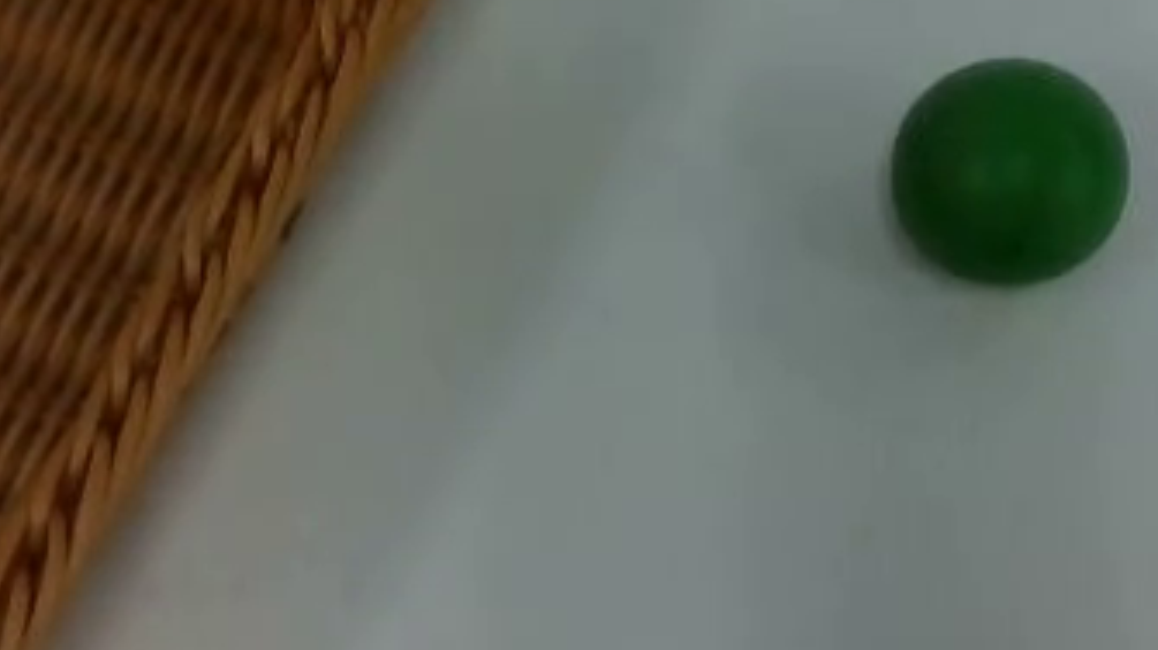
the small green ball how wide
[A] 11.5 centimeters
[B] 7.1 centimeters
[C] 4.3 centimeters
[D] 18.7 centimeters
[C]
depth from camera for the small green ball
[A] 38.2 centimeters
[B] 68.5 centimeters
[A]
